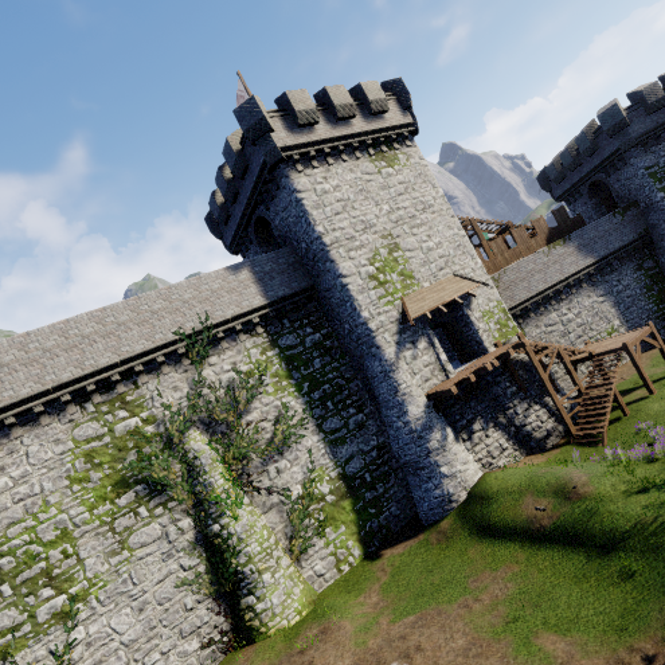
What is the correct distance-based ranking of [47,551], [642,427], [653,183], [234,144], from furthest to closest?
[653,183] > [234,144] > [642,427] > [47,551]

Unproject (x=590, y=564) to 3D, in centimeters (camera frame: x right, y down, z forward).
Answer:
(829, 748, 1332)

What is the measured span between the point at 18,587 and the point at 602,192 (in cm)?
4632

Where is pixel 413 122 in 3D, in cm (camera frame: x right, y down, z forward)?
(491, -1273, 2691)

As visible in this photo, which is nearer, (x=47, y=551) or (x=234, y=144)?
(x=47, y=551)

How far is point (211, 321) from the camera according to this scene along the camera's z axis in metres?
20.8

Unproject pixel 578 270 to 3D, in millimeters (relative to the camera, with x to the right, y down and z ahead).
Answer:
(17382, -4329, 30459)

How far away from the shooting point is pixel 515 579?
14769 mm

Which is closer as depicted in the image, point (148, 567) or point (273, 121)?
point (148, 567)

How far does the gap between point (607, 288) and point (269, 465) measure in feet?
89.5

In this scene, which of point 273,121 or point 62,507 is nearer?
point 62,507

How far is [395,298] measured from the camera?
2293 centimetres

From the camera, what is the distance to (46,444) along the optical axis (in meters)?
17.3

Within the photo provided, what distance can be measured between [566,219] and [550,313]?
7529 millimetres

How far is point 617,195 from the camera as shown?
1342 inches

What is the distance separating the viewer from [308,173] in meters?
23.1

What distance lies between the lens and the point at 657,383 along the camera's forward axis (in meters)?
24.5

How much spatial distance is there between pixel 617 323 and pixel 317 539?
26.1m

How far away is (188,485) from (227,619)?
19.3 feet

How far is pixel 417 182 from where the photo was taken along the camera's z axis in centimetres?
2624

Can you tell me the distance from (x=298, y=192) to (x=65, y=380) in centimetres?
1386

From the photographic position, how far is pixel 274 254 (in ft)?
77.6

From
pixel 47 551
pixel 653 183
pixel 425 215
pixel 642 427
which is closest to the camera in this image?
pixel 47 551
